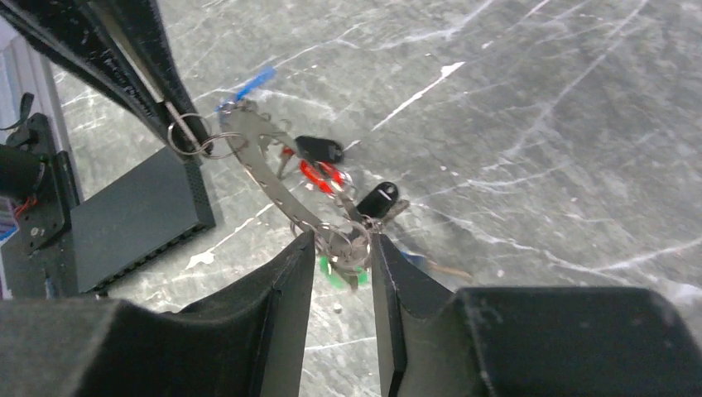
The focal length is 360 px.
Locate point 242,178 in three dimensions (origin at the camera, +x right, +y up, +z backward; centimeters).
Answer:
(-11.6, 1.9, -36.3)

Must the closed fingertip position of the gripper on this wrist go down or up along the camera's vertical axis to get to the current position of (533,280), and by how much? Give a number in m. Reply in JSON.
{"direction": "down", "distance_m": 0.042}

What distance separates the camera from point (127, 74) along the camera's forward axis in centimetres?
12.7

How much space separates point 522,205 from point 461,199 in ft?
0.148

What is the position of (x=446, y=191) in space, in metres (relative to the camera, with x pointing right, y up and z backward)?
(0.073, 0.004, -0.293)

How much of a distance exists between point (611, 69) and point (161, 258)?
443mm

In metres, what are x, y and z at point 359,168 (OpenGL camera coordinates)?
(0.002, 0.026, -0.324)

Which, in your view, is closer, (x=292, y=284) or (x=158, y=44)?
(x=292, y=284)

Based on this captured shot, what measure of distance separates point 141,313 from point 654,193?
30.9cm

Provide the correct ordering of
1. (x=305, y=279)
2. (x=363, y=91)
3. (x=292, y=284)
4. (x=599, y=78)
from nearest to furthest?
(x=292, y=284) < (x=305, y=279) < (x=599, y=78) < (x=363, y=91)

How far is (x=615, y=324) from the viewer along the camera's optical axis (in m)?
0.032

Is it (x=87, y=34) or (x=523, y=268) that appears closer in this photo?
(x=87, y=34)

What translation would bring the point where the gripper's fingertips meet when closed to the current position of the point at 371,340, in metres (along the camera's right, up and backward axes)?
(0.017, -0.095, -0.134)

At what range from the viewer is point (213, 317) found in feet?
0.211

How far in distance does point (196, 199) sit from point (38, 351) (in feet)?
1.134

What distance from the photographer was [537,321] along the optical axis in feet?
0.106

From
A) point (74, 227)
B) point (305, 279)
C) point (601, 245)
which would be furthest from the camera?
point (74, 227)

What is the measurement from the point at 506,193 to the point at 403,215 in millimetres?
82

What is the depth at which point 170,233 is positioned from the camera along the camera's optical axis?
1.139 ft

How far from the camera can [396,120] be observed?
0.324 metres

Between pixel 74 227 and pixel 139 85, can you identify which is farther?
pixel 74 227

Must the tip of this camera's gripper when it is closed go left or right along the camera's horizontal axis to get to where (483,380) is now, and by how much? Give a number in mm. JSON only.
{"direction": "right", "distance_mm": 17}

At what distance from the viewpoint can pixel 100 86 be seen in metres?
0.153

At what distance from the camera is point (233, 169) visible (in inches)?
14.58

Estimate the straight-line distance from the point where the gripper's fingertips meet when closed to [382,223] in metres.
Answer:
0.157

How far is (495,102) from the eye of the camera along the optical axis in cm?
29.8

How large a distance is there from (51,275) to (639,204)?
588mm
